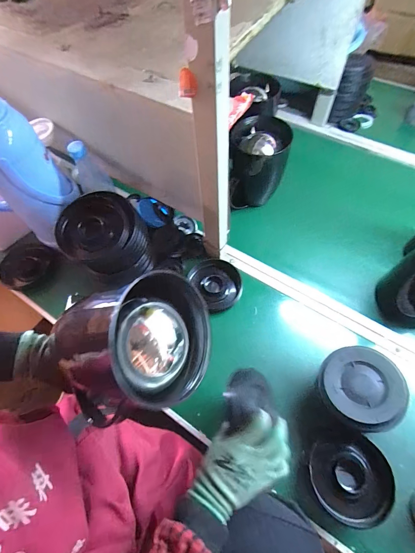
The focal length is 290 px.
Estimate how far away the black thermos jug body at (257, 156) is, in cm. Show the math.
Edge pixels: (258, 115), (258, 207)
Physical size: about 22.0 cm
Size in the image = 207 - 115 = 92 px
Distance = focal length * physical size / size in the image = 290 * 22.0 / 92 = 69.3 cm
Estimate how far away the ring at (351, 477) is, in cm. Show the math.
Edge pixels: (361, 436), (361, 529)
Physical size: about 14.8 cm
Size in the image = 529 - 436 = 93 px
Distance = focal length * physical size / size in the image = 290 * 14.8 / 93 = 46.2 cm
